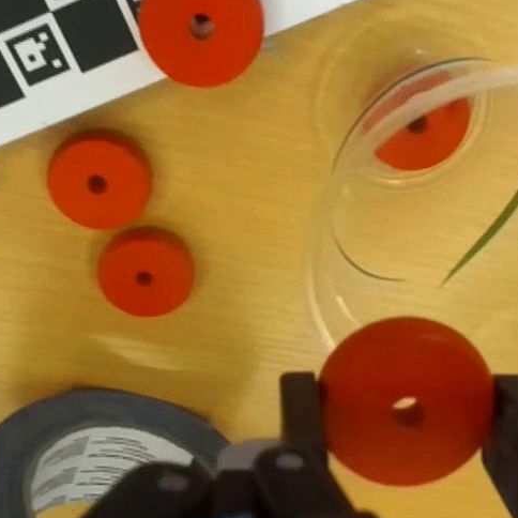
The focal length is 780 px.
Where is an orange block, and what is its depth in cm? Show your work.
Position in the image: (405, 440)
Opposite edges: (400, 317), (416, 486)
Apparent size = sqrt((416 - 400)^2 + (486 - 317)^2) = 170 px
Physical size ≈ 3.6 cm
Distance = focal length * physical size / apparent size = 780 * 3.6 / 170 = 16.5 cm
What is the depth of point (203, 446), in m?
0.338
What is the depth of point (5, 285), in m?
0.314
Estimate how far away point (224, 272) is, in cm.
31.7
